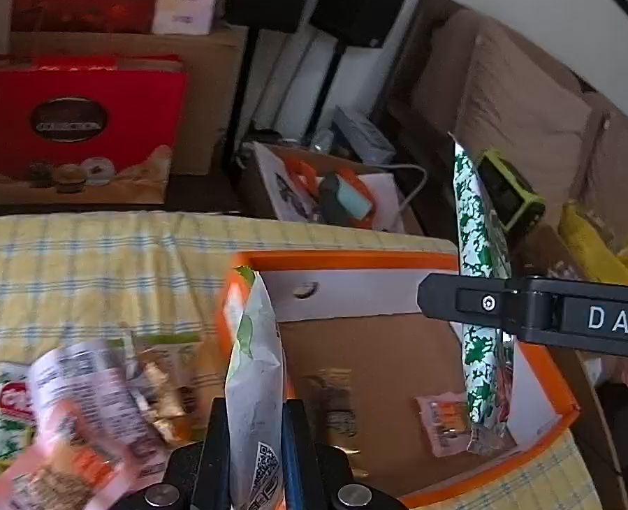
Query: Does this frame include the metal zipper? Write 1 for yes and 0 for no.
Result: 0
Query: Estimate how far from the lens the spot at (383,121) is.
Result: Estimated at 109.8 cm.
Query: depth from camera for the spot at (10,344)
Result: It's 23.4 cm away.
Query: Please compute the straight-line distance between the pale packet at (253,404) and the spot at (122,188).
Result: They're about 59.1 cm apart.
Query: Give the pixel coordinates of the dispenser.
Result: I'd need a view that shows the dispenser, and this one doesn't.
